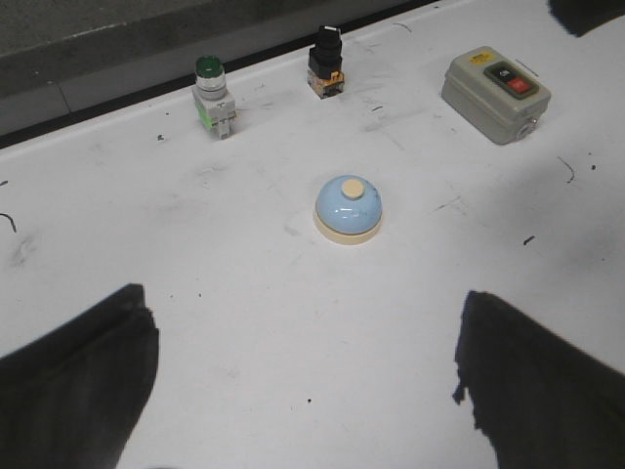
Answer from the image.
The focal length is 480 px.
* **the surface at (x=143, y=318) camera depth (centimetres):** 9.6
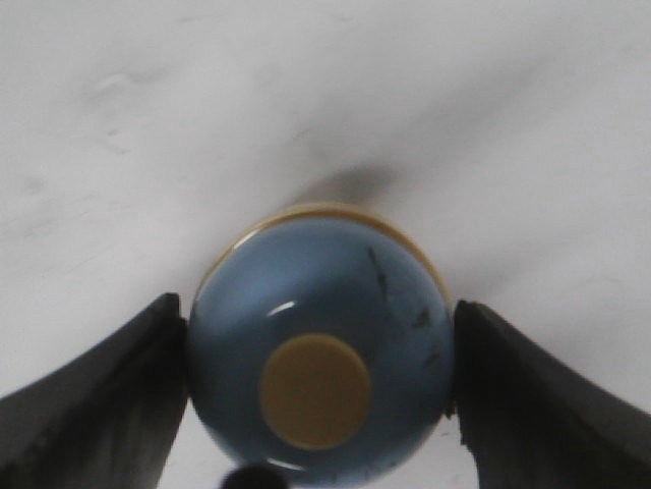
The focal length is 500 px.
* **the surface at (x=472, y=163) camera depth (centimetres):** 16.6
